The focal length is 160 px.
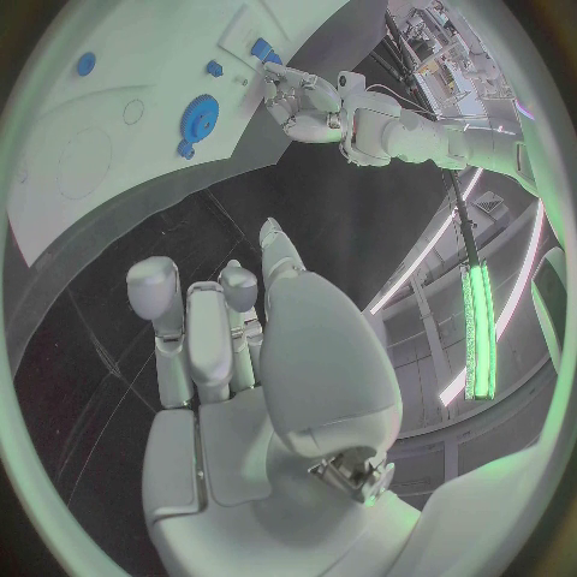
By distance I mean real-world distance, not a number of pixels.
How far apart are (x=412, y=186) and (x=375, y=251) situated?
0.49 meters

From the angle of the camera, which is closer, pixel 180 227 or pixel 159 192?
pixel 159 192

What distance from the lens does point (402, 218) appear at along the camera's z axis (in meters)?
0.96

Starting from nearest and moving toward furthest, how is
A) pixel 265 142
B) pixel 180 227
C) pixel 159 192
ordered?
pixel 159 192 < pixel 265 142 < pixel 180 227

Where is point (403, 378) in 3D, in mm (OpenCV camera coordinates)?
(2047, 1223, 2137)

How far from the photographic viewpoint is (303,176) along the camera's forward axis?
3.022 feet

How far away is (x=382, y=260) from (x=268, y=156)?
1.05 m

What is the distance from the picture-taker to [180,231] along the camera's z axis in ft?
2.33

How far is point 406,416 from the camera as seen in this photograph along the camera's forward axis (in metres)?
1.79

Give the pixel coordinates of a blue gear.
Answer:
[201,117]

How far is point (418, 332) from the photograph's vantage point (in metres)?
2.14

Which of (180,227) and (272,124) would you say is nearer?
(272,124)

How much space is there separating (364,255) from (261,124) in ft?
3.47

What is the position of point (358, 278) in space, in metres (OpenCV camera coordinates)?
(0.613, -0.064, 1.220)

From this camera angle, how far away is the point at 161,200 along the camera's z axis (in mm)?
228

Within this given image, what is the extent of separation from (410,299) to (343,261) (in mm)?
2292

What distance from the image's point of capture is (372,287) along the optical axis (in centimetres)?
125.1

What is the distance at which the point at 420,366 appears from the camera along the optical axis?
2.00m

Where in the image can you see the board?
[72,168]
